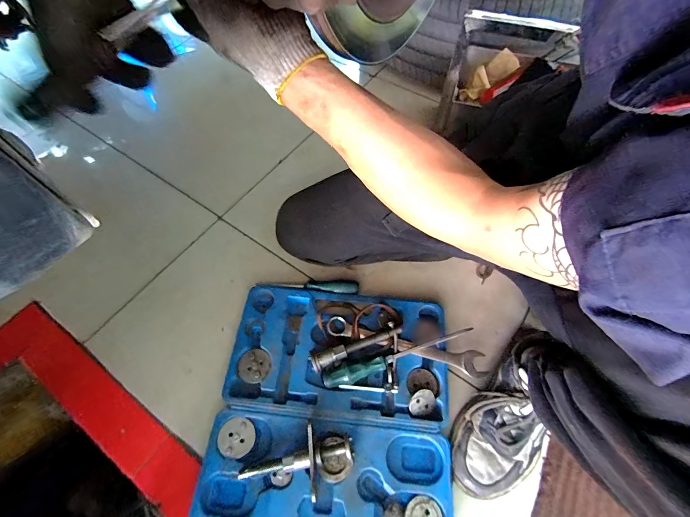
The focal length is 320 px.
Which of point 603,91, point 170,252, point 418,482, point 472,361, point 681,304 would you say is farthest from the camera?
point 170,252

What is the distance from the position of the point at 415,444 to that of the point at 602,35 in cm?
49.6

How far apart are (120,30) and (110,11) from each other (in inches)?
0.53

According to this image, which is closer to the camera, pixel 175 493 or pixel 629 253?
pixel 629 253

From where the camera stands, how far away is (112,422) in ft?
1.64

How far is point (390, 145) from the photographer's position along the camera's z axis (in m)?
0.28

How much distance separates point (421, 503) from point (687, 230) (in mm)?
461

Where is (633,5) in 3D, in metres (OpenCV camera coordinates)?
(0.163, -0.143, 0.181)

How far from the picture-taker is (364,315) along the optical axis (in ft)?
1.78

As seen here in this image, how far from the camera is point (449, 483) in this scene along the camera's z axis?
441 millimetres

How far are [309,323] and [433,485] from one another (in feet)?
0.96

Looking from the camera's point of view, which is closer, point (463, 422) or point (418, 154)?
point (418, 154)

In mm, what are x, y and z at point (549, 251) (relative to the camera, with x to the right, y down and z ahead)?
(132, -5, 206)

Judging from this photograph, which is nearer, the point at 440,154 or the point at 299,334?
the point at 440,154

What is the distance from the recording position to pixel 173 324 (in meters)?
0.56

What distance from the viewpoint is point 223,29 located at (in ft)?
0.89

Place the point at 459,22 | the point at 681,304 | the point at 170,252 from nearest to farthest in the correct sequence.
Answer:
the point at 681,304 < the point at 170,252 < the point at 459,22

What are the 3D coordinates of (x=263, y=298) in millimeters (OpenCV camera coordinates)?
(-143, 71, 565)

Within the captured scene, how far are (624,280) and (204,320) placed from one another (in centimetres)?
58.0

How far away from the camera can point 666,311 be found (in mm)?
121

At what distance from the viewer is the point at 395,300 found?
0.56 meters

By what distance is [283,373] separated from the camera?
0.51m

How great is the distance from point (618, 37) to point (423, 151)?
136 mm
